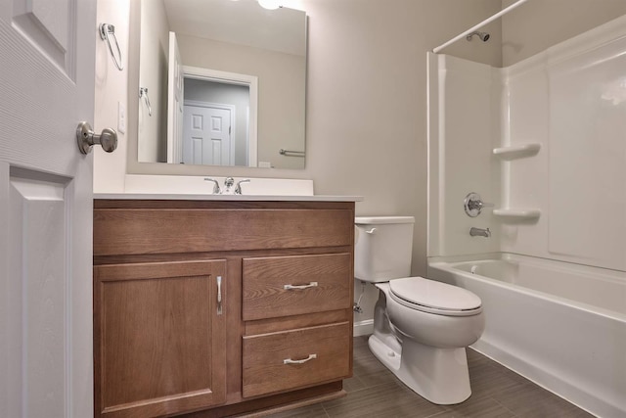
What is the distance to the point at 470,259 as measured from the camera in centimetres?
219

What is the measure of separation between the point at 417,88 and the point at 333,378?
5.99ft

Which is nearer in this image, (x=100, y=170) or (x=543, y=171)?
(x=100, y=170)

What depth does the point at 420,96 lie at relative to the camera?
206cm

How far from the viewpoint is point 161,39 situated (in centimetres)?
155

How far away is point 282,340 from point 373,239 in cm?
74

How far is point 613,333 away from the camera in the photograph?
115 cm

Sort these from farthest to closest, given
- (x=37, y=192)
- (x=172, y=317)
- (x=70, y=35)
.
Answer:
(x=172, y=317)
(x=70, y=35)
(x=37, y=192)

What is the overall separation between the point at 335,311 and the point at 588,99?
6.59 ft

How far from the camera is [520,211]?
2.12 m

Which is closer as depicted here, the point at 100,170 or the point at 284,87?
the point at 100,170

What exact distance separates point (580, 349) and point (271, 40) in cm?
208

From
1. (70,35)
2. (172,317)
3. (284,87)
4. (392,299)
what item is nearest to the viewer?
(70,35)

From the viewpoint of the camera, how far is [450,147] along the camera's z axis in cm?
210

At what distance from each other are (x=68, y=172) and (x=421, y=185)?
1.93 meters

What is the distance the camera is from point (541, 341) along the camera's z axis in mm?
1385

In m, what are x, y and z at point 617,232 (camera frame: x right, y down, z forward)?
(1.72, 0.13, 1.71)

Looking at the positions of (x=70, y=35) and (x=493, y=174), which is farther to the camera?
(x=493, y=174)

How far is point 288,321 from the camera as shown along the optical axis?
1.14m

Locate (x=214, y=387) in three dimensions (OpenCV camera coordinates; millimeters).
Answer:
(-340, 615, 1045)

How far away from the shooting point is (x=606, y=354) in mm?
1171

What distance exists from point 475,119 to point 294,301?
1.91 meters

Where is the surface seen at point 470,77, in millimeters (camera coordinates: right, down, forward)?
(1137, -943, 2176)
